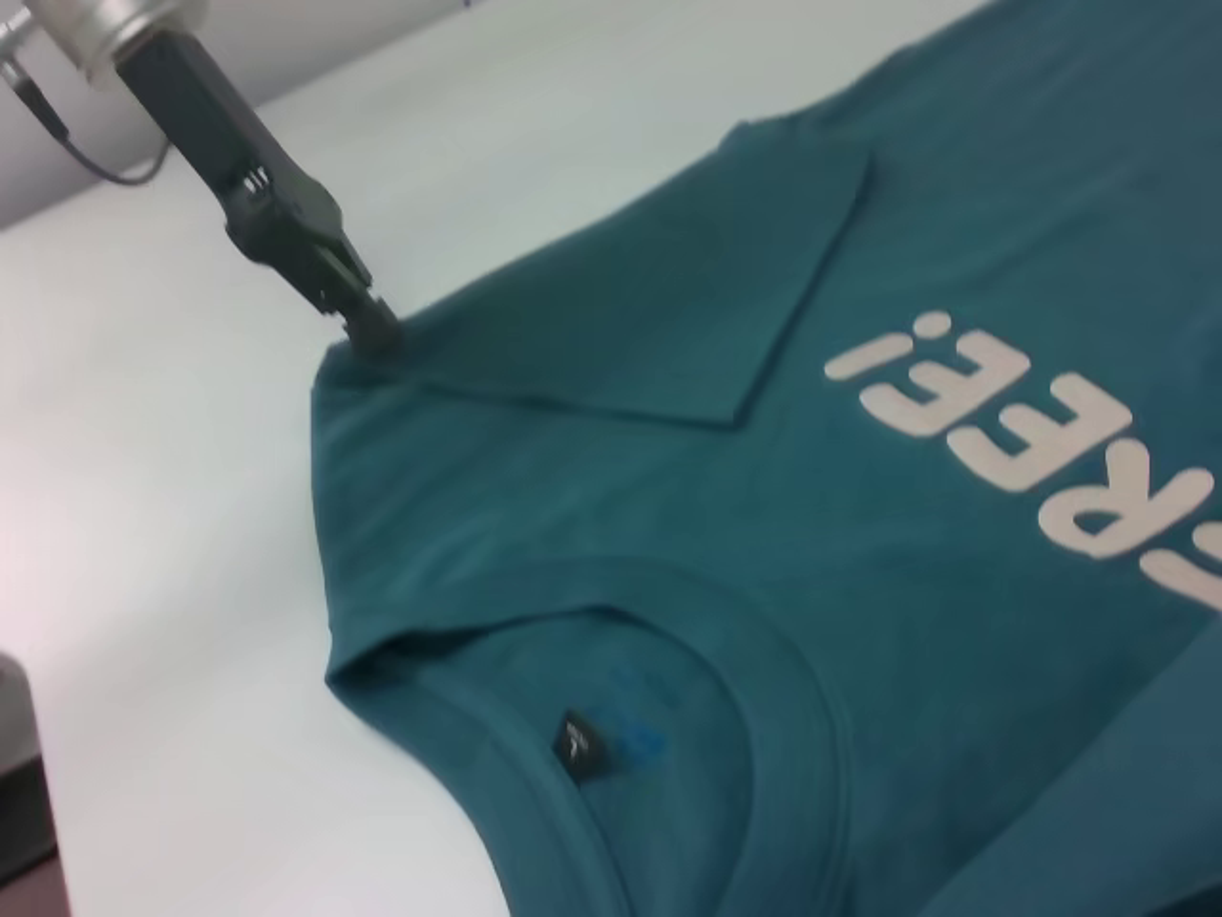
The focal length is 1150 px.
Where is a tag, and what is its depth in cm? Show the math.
Location: (579, 746)
Opposite edges: (562, 723), (597, 773)
Size in pixels = √((597 - 562)² + (773 - 723)²) = 61 px
Physical size ≈ 1.8 cm
Depth = focal length × physical size / size in pixels = 1150 × 1.8 / 61 = 33.9 cm
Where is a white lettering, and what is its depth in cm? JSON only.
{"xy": [1054, 444], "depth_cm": 37.1}
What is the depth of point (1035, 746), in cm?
30.1
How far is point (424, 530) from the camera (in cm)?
42.5
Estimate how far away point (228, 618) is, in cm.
42.3
